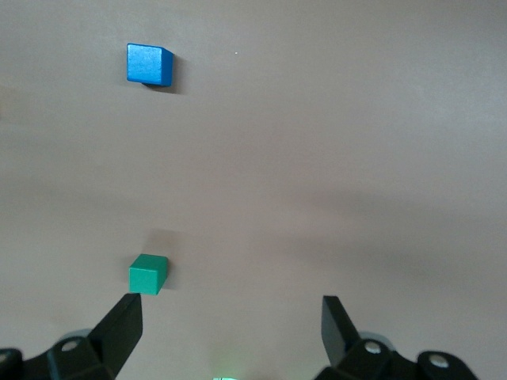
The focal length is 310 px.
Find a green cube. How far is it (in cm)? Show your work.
Pixel: (149, 274)
Endpoints: (128, 272), (167, 276)
Size in the image = √((167 - 128)² + (276 - 272)²) = 39 px
Physical size ≈ 6.6 cm
Distance = focal length · physical size / size in the image = 310 · 6.6 / 39 = 52.5 cm
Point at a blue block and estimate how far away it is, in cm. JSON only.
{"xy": [149, 64], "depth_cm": 42.0}
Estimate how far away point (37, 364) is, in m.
0.10
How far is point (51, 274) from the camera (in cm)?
57.0
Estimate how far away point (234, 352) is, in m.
0.61
